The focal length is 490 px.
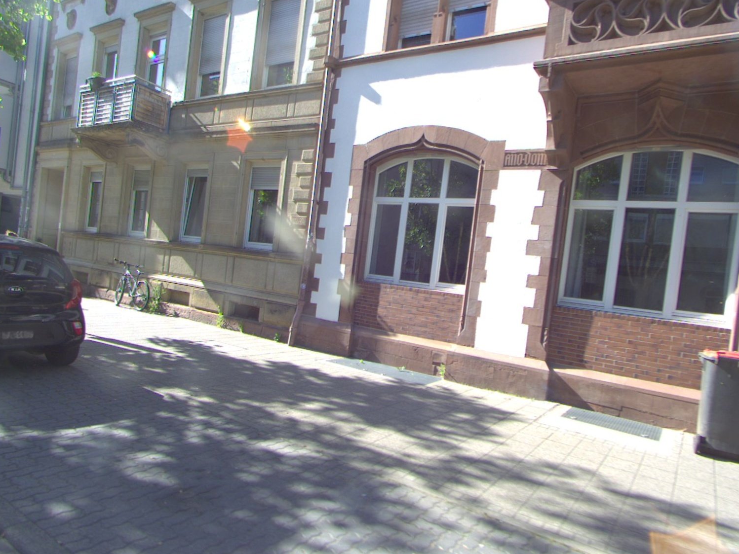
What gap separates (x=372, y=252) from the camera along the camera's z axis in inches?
348

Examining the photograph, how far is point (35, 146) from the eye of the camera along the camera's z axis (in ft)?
53.5

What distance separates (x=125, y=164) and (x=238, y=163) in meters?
4.49

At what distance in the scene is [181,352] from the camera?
7725 millimetres

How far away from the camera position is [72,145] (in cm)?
1487

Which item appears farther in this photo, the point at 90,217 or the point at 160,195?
the point at 90,217

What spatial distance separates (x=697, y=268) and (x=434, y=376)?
272 inches

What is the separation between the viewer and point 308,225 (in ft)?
30.8

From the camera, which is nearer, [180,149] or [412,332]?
[412,332]

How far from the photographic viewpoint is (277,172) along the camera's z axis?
1027cm

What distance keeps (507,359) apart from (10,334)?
19.6 feet

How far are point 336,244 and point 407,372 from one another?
8.84ft

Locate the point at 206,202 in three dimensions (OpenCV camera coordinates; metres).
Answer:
(-3.62, -1.59, 11.23)

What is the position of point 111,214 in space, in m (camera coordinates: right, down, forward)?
(-6.89, -1.59, 13.61)

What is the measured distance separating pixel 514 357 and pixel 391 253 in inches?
199

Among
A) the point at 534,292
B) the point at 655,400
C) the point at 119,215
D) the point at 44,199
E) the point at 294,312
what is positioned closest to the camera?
the point at 655,400

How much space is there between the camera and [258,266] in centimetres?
1010

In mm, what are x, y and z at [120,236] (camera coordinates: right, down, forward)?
(-6501, -1017, 13285)

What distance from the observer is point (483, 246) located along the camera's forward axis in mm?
7306

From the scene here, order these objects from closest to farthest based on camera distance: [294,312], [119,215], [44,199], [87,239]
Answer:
1. [294,312]
2. [119,215]
3. [87,239]
4. [44,199]

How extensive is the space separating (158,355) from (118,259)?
7116 mm

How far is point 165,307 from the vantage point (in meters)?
11.7
